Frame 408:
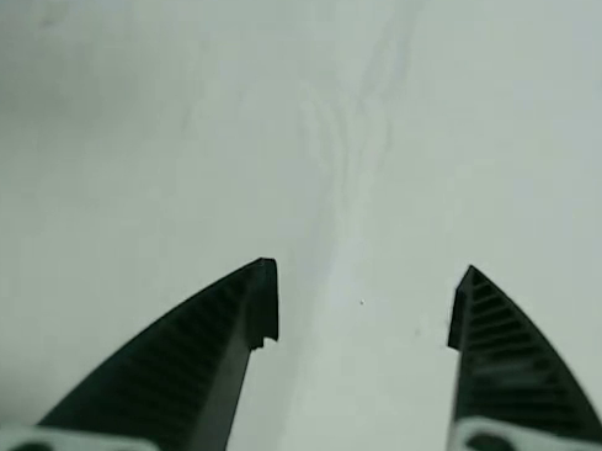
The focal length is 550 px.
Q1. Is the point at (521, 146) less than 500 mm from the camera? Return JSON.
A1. {"value": true}

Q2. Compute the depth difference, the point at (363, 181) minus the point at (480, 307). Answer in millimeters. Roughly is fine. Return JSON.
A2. {"value_mm": 151}

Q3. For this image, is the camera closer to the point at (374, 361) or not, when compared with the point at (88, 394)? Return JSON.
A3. {"value": false}

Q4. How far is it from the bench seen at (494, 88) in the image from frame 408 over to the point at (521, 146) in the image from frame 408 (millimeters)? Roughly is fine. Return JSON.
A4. {"value_mm": 32}

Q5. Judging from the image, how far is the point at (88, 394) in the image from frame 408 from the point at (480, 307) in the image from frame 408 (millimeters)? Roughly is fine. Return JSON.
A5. {"value_mm": 73}

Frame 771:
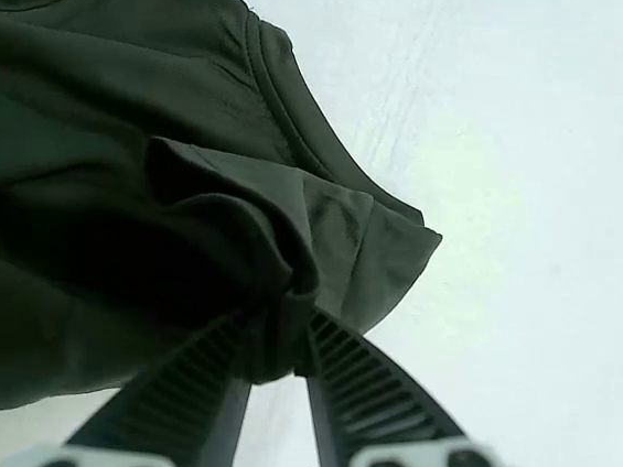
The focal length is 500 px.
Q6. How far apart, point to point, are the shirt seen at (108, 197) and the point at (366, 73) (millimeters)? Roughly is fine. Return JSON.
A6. {"value_mm": 144}

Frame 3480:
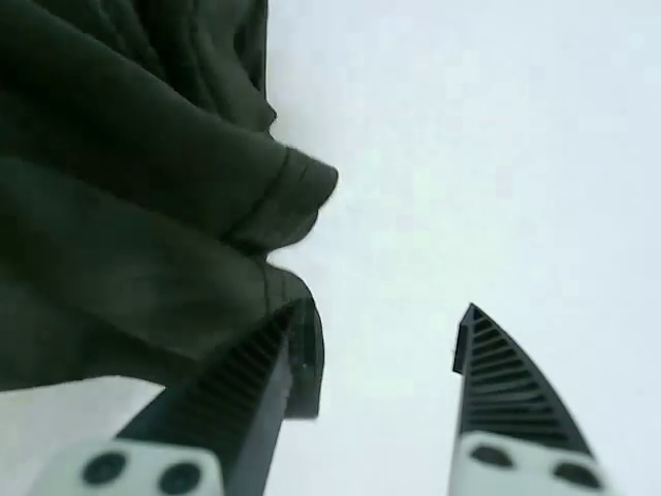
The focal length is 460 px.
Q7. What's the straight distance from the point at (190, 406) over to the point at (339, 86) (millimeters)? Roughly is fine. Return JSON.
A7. {"value_mm": 131}

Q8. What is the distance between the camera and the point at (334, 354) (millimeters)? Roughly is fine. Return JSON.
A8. {"value_mm": 201}

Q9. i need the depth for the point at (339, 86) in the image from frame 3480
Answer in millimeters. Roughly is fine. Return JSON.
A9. {"value_mm": 177}

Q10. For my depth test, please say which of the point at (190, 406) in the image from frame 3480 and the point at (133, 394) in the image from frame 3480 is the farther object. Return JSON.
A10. {"value": "point at (133, 394) in the image from frame 3480"}

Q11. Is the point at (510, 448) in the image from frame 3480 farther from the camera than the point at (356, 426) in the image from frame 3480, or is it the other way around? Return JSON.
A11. {"value": "point at (356, 426) in the image from frame 3480"}

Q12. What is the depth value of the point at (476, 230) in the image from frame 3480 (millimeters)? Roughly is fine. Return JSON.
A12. {"value_mm": 204}

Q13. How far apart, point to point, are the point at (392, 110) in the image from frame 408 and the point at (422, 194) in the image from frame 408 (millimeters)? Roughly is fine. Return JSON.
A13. {"value_mm": 43}

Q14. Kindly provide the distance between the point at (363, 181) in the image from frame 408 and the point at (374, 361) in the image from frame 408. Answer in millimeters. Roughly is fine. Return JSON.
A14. {"value_mm": 86}

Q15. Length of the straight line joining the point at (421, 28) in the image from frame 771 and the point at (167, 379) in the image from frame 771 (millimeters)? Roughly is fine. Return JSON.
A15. {"value_mm": 239}

